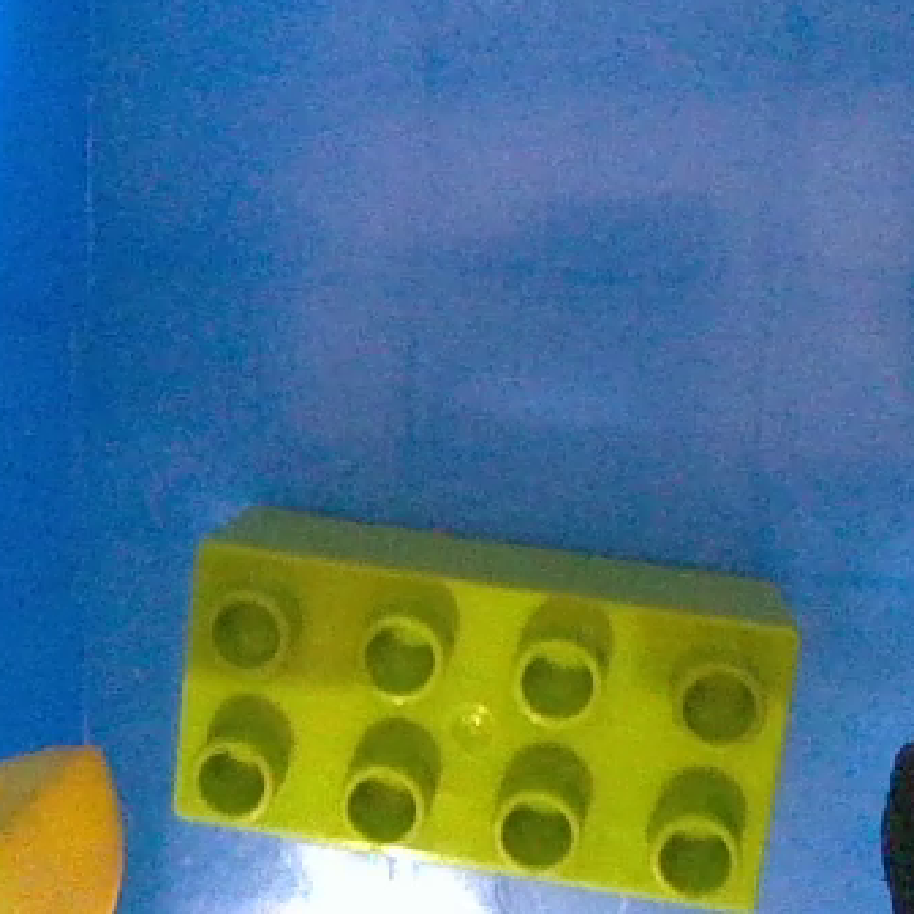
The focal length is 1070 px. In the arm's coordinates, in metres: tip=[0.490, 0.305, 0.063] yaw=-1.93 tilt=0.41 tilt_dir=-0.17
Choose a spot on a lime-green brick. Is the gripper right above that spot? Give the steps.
Lime-green brick: pixel (493, 703)
Spot straight below the gripper: (518, 714)
Error right in the image ≈ -0.003 m
Error up in the image ≈ 0.000 m
Image right, in the arm's axes = (cos(yaw), sin(yaw)) = (cos(-1.93), sin(-1.93)) = (-0.352, -0.936)
Image up, in the arm's axes = (-sin(yaw), cos(yaw)) = (0.936, -0.352)
Move = error right * image right + error up * image up = -0.003 * (-0.352, -0.936) + 0.000 * (0.936, -0.352) = (0.001, 0.003) m
New position = tip + move = (0.490, 0.305) + (0.001, 0.003) = (0.491, 0.308) m
Distance to move = sqrt(0.001^2 + 0.003^2) = 0.003 m
Lined up (within 0.02 m)? 0.003 < 0.02, so yes
